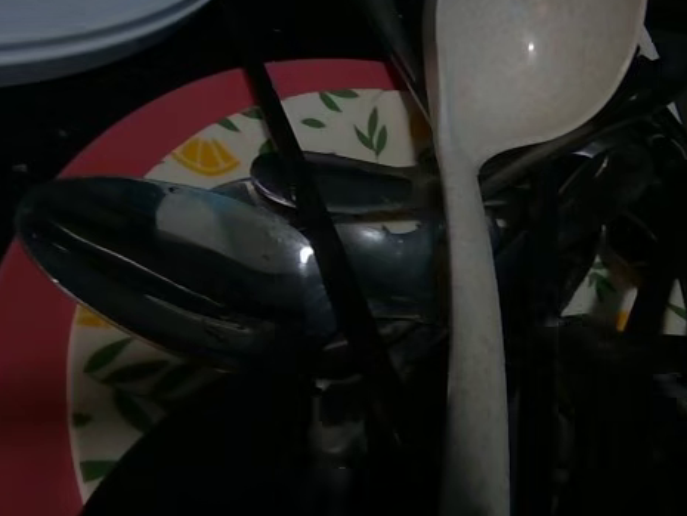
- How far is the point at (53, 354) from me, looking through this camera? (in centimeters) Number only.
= 12.4
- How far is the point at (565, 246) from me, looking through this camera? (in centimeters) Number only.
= 15.4
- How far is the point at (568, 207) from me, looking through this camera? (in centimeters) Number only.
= 16.0
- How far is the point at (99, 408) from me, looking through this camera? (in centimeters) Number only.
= 12.1
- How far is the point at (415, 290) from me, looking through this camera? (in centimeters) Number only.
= 14.0
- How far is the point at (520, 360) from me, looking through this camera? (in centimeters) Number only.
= 11.4
